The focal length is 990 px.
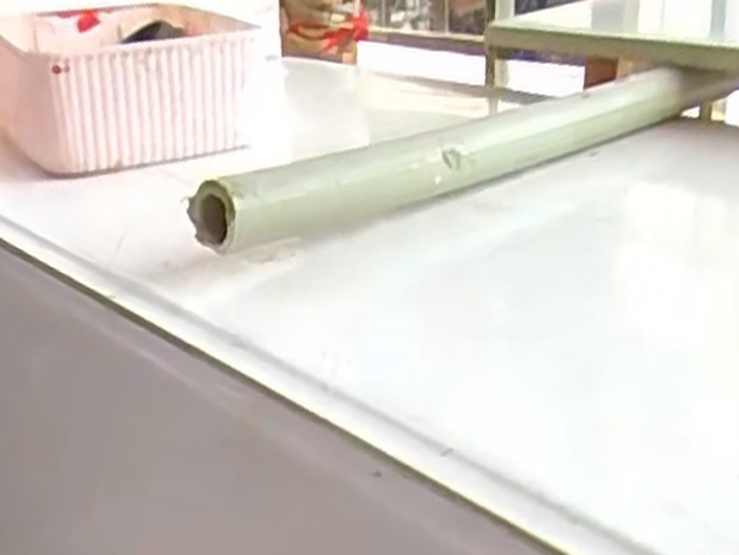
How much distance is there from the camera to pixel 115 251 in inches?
11.23

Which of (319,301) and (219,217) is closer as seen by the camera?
(219,217)

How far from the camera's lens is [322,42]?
706 millimetres

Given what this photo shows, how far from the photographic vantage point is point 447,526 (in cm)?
18.0

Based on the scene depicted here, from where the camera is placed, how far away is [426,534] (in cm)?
18.7

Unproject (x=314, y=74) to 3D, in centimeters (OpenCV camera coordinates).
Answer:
(-3.3, -12.2, 59.5)

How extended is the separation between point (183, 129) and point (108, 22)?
12.9 centimetres

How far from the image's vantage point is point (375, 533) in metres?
0.203

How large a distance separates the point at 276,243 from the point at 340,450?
8.4 cm

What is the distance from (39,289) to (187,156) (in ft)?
0.292

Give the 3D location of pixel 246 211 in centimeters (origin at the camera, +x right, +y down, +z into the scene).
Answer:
(-3.2, -1.7, 25.1)

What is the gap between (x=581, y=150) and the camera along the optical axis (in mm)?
359

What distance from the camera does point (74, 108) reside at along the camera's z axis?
354 mm

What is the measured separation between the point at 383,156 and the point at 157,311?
8.4 cm

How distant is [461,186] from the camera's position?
30.7 cm

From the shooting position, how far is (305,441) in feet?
0.681

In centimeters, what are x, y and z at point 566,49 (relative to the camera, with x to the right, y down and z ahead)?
(9.0, -10.5, 45.7)

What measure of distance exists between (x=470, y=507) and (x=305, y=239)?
118mm

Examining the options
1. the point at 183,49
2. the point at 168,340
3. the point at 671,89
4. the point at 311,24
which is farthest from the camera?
the point at 311,24

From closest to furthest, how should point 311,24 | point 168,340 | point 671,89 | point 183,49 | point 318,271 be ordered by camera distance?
point 168,340
point 318,271
point 183,49
point 671,89
point 311,24

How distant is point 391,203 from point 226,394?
91mm

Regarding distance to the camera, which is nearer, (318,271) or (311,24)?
(318,271)

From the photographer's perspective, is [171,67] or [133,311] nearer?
[133,311]
